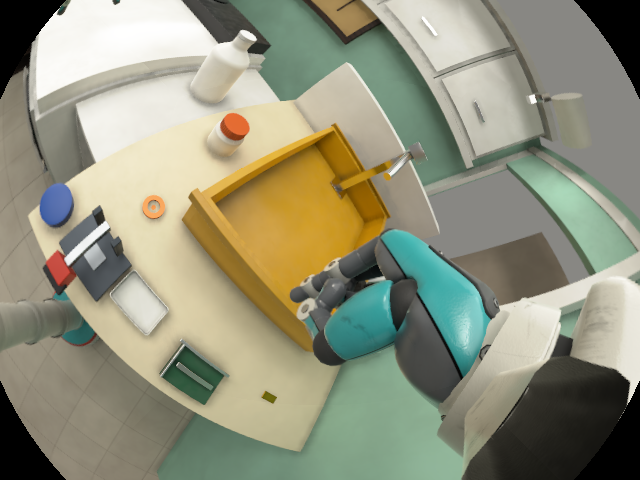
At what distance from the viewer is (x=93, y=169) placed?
1.020 ft

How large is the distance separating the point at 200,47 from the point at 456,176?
84.57 inches

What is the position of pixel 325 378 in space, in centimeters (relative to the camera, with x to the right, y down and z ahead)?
(2.3, 59.1, 76.5)

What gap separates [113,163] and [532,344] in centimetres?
75.3

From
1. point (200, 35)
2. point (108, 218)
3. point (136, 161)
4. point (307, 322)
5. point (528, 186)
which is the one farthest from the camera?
point (528, 186)

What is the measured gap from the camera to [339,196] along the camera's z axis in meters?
1.169

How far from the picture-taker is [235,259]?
50.7 cm

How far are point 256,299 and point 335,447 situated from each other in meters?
0.644

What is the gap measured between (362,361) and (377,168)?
3.071 feet

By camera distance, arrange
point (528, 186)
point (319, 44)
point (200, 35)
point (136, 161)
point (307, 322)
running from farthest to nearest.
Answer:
point (319, 44) → point (528, 186) → point (200, 35) → point (136, 161) → point (307, 322)

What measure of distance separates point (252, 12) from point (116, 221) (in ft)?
8.495

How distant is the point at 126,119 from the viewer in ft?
1.365

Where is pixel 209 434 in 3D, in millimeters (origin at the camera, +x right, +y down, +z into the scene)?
(-666, 1172, 751)

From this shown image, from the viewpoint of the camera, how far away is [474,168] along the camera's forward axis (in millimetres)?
1521

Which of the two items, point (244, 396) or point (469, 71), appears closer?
point (244, 396)

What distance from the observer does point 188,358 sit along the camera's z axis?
0.411 metres

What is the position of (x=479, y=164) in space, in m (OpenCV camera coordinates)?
(1.490, -0.705, 1.483)

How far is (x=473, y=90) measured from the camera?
1.003 metres

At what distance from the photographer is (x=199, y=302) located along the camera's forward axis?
504mm

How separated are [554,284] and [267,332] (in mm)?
2571

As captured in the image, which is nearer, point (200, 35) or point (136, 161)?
point (136, 161)

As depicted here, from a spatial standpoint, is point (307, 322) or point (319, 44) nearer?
point (307, 322)

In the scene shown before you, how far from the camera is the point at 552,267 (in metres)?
1.237
